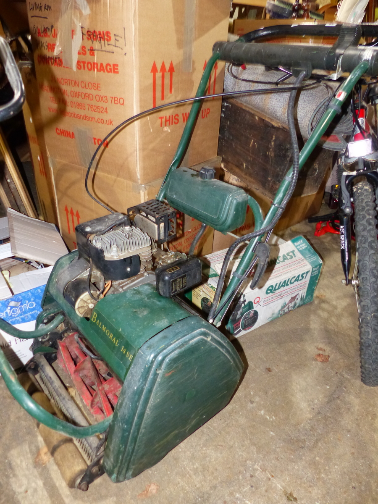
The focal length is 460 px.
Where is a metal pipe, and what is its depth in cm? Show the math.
Pixel: (189, 123)
Edge pixels: (160, 200), (216, 52)
Apparent span = √((216 - 160)² + (200 - 52)²) = 158 px
True span ≈ 41.6 cm
Distance = focal length · true span / apparent span = 460 · 41.6 / 158 = 121.1 cm
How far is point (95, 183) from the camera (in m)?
1.40
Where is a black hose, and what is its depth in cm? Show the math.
Pixel: (282, 206)
Edge pixels: (211, 321), (304, 71)
Apparent span = √((304 - 211)² + (321 - 71)²) = 267 px
True span ≈ 58.1 cm
Distance = focal length · true span / apparent span = 460 · 58.1 / 267 = 100.1 cm
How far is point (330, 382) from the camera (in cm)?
137.7
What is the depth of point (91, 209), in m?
1.45
